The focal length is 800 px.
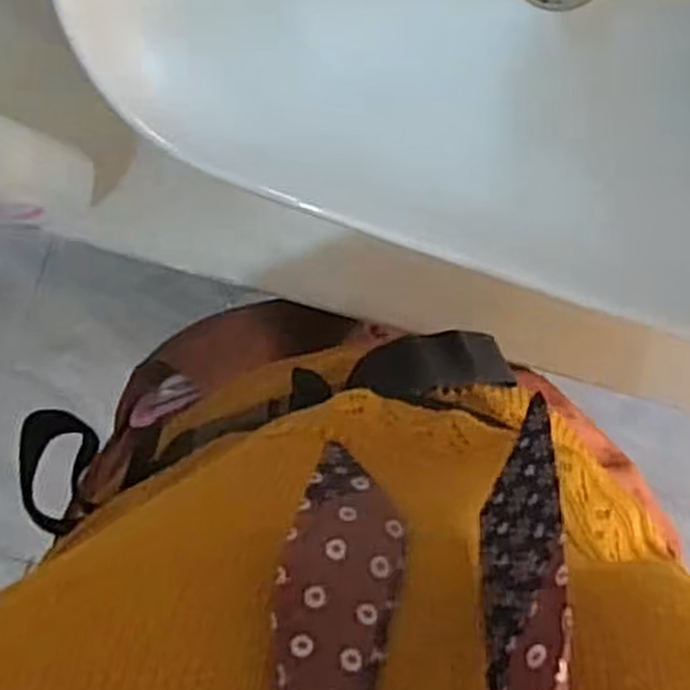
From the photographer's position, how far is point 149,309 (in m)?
1.358

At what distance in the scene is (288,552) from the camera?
0.219 m

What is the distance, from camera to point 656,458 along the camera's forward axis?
1434 millimetres

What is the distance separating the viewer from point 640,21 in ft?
1.494

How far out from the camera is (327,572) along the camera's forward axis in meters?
0.220

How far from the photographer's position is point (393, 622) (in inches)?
8.50

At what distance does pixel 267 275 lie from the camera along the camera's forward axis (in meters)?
0.537

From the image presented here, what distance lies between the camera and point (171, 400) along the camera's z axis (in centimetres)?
53.1
